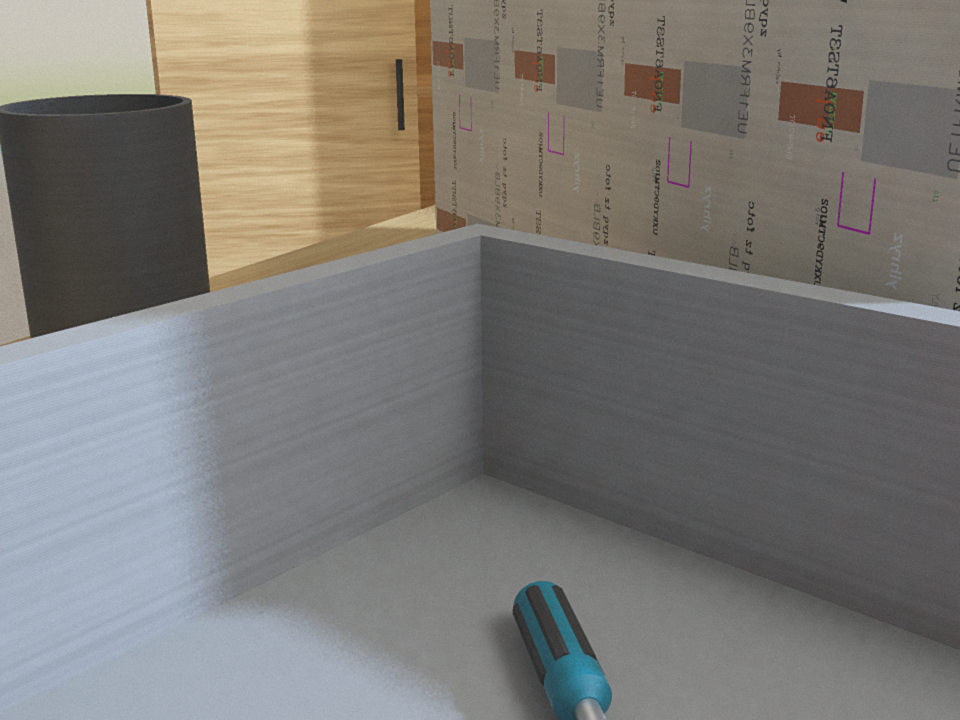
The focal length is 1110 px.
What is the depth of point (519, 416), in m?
0.31
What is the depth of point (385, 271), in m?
0.28
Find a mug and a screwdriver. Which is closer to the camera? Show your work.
Mug: pixel (103, 205), depth ~ 38.0 cm
Screwdriver: pixel (561, 653), depth ~ 22.0 cm
Comparison: 22.0 < 38.0
Closer to the camera: screwdriver
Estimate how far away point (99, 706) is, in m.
0.23
